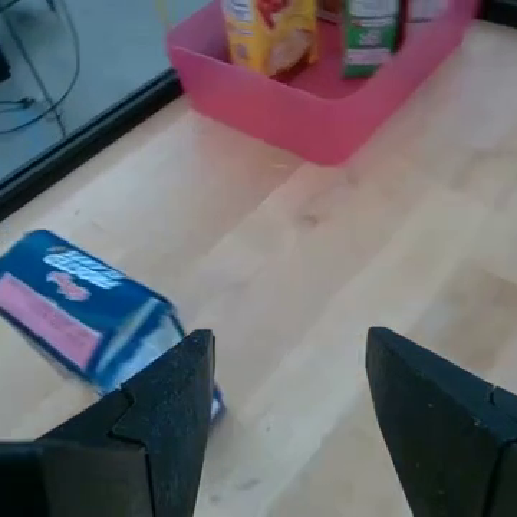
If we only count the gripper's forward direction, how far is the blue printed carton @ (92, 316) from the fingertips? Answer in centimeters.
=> 5.2 centimetres
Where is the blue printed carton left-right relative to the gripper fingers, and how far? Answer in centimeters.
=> 6.5 centimetres to the left
